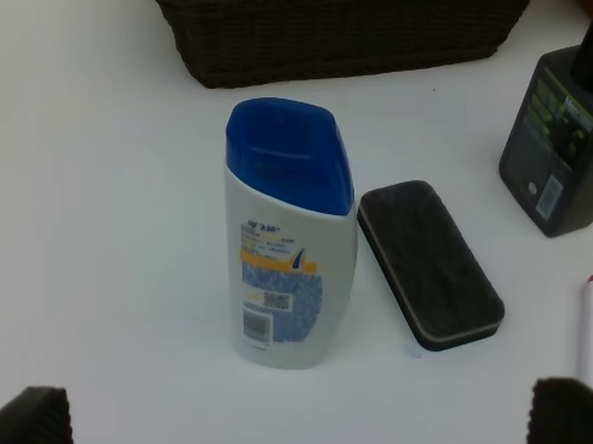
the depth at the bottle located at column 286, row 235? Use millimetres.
304
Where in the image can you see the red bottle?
no red bottle visible
